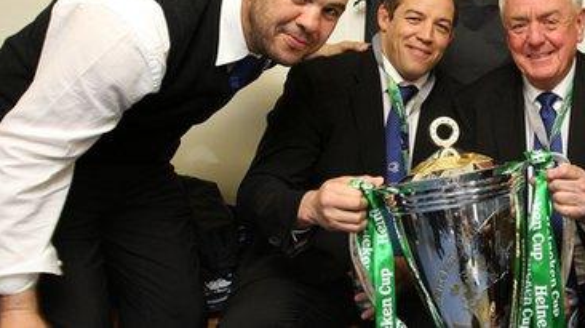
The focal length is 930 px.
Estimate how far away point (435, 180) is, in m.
1.495
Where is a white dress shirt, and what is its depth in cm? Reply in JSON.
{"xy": [74, 116], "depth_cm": 152.0}
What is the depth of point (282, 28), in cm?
168.5
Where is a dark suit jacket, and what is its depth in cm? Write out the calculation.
Pixel: (322, 152)
Edge pixels: (267, 252), (374, 58)
Size in the image = √((374 - 267)² + (252 - 58)²) = 222 px
Real size ≈ 49.1 cm
Distance from the camera = focal length × real size / size in the image = 930 × 49.1 / 222 = 205.7 cm
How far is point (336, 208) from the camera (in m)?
1.555
